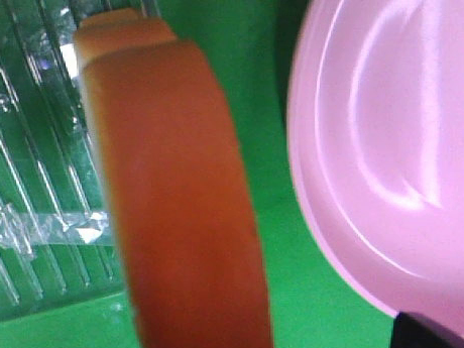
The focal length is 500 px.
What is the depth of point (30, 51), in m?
0.183
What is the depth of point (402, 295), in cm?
20.7
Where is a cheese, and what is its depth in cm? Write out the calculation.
Location: (165, 145)
Edge pixels: (128, 283), (260, 252)
Apparent size = √((260 − 128)² + (283 − 252)²) = 136 px
Physical size ≈ 2.0 cm
Distance = focal length × physical size / apparent size = 500 × 2.0 / 136 = 7.4 cm
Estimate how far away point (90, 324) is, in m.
0.232
